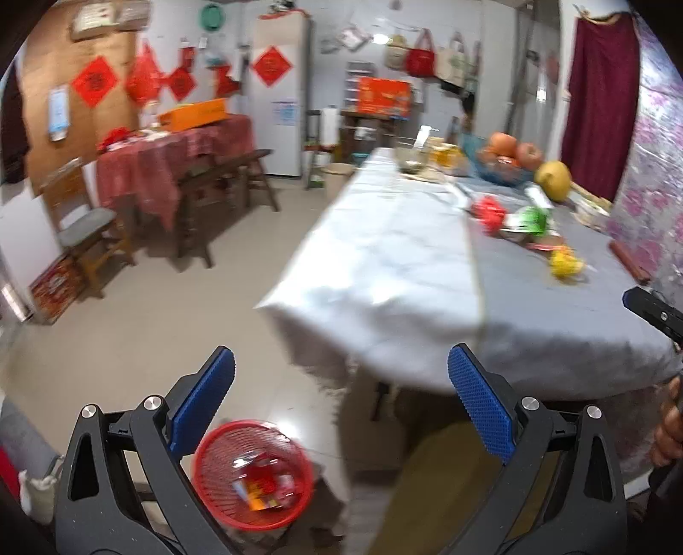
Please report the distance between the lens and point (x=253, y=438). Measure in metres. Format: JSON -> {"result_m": 0.403}
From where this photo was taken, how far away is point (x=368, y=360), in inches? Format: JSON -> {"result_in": 9.5}
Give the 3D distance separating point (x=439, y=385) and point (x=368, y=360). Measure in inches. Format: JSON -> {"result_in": 3.2}
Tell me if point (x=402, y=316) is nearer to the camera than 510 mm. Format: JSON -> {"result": true}
